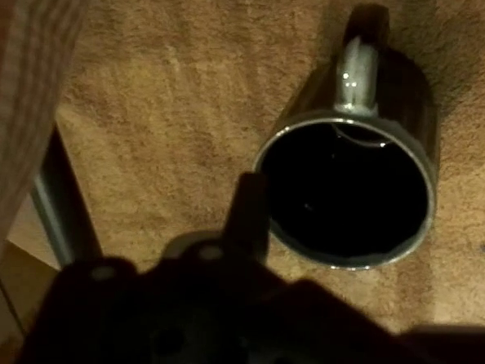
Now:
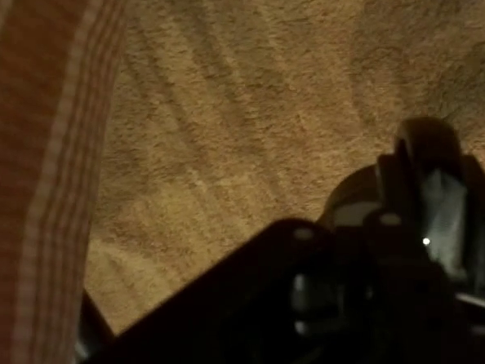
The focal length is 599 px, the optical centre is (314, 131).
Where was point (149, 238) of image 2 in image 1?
[108, 107]
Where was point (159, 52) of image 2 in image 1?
out of view
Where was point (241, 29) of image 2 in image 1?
out of view
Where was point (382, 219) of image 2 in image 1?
on the gripper
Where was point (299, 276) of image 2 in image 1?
on the gripper
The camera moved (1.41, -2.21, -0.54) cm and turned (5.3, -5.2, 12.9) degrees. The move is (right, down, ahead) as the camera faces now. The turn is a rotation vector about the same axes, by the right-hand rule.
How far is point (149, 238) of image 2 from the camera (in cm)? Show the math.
In image 1: (108, 107)
Lens distortion: small
Without the rotation = (108, 107) rotated by (-5.3, 5.2, -12.9) degrees = (172, 202)
Shift in y = 202 - 238 = -36 px
Pixels from centre = 202 - 131 = 71 px
Depth = (focal length · move down - pixels from centre · move ahead) / shift = (599 · (-2.21) - 71 · (-0.54)) / (-36) = (-1323.79 - (-38.34)) / (-36) = -1285.45 / (-36) = 35.7 cm
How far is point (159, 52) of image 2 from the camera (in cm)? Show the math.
In image 1: out of view, so can't triangulate
Depth ≈ 29.6 cm
